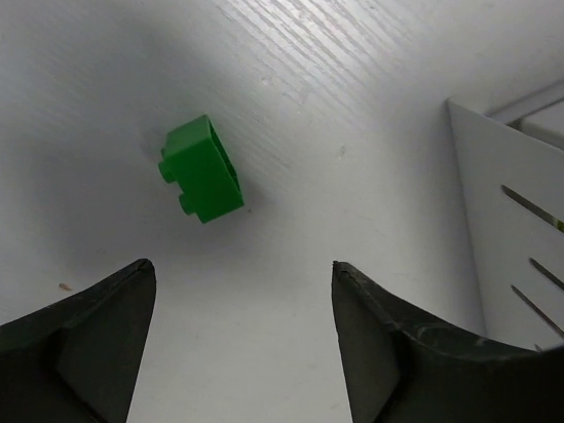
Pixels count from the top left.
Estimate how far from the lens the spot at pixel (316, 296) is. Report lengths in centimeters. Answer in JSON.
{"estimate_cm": 23.3}
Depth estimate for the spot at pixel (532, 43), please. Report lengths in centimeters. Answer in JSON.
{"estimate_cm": 18.9}
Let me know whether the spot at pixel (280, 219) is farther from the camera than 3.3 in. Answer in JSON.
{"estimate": true}
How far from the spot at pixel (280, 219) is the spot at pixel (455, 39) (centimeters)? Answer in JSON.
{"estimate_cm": 11.1}
